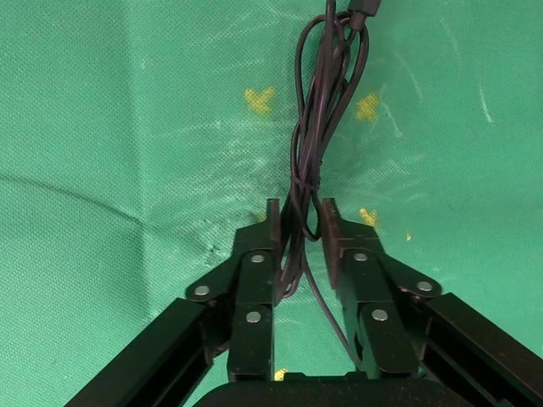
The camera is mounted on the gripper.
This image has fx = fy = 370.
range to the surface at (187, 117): 155 millimeters
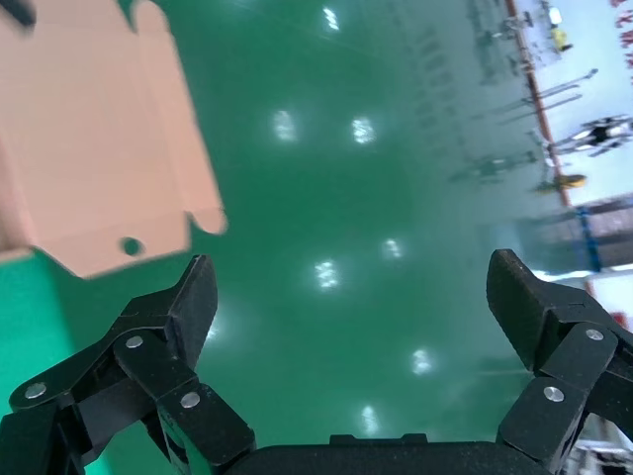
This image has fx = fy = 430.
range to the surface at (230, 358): 541 millimeters
